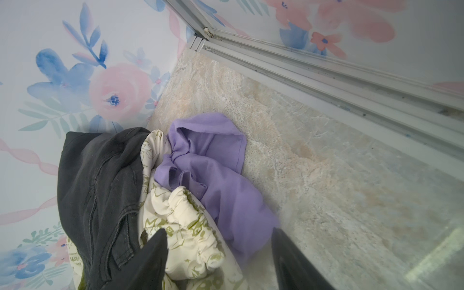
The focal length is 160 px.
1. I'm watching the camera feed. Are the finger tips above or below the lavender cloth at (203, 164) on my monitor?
below
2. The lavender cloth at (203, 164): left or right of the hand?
left
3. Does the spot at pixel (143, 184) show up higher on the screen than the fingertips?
yes
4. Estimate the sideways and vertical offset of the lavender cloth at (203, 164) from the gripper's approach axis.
left 22 mm, down 46 mm
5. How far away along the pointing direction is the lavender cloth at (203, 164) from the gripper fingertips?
141 mm
